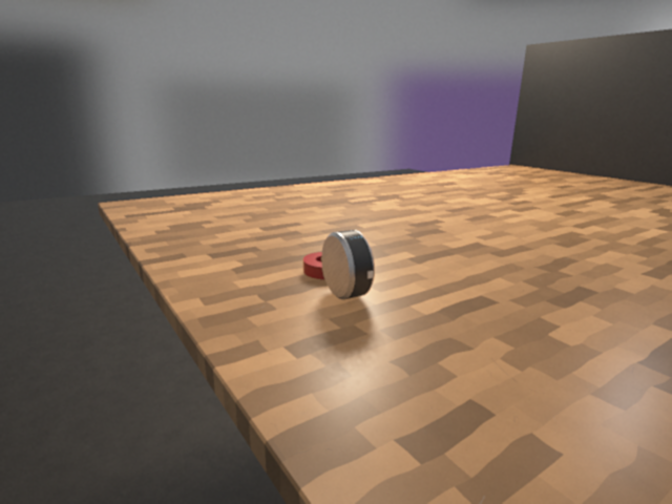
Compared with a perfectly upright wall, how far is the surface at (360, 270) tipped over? 10°
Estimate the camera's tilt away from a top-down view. 71°
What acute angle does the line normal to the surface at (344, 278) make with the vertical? 90°
